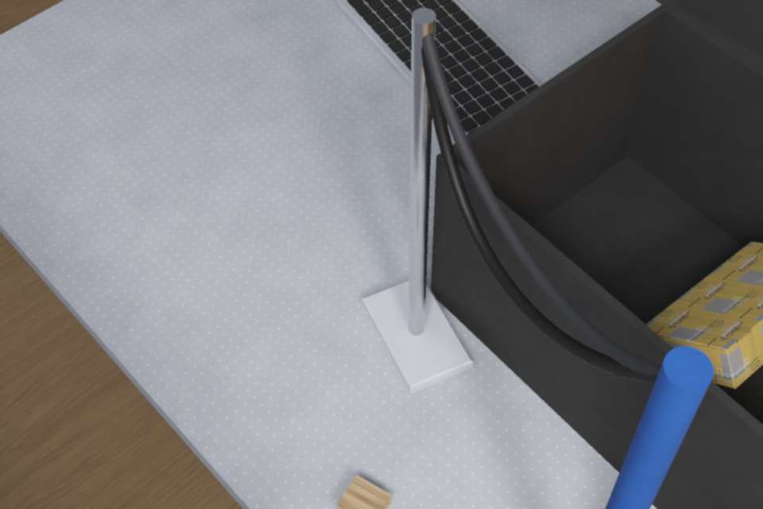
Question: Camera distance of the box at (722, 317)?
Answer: The camera is separated from the box at (722, 317) by 37.5 in.

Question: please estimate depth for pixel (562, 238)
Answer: The camera's distance to pixel (562, 238) comes out to 46.1 in.

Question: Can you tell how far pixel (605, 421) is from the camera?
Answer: Looking through the camera, pixel (605, 421) is about 38.6 in away.

